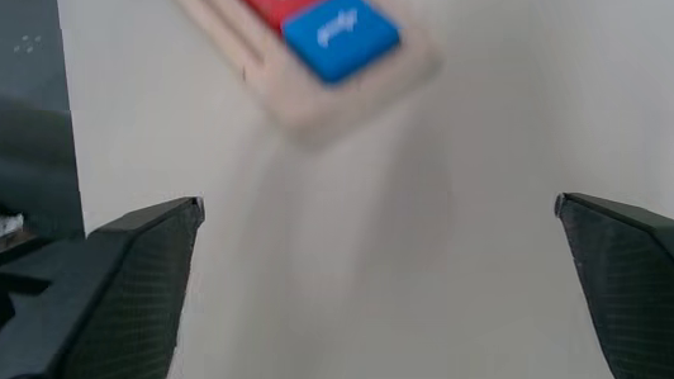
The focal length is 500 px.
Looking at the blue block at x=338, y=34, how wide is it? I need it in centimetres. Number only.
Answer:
3.4
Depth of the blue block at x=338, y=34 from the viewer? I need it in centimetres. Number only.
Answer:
19.0
